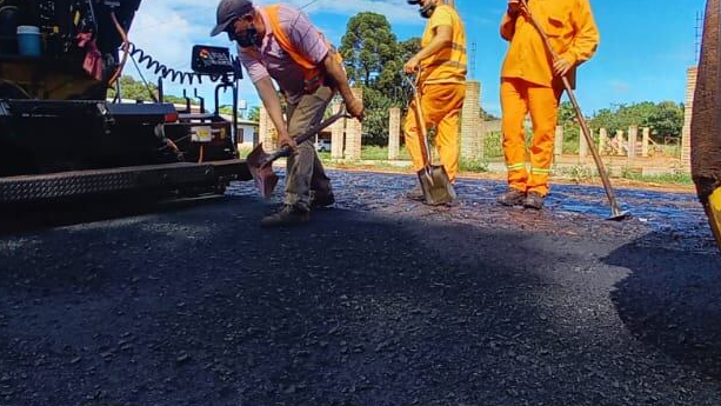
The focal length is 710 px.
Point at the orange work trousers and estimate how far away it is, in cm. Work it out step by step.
Location: (512, 133)
Opposite edges: (527, 81), (529, 192)
Apparent span = sqrt((529 - 527)^2 + (192 - 81)^2) = 111 px
Physical span ≈ 76.4 cm
Depth = focal length * physical span / apparent span = 710 * 76.4 / 111 = 488.7 cm
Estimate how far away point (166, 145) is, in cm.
517.9
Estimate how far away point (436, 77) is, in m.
5.263
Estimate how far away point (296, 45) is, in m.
4.578
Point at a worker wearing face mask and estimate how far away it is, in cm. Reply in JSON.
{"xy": [540, 68], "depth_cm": 485.8}
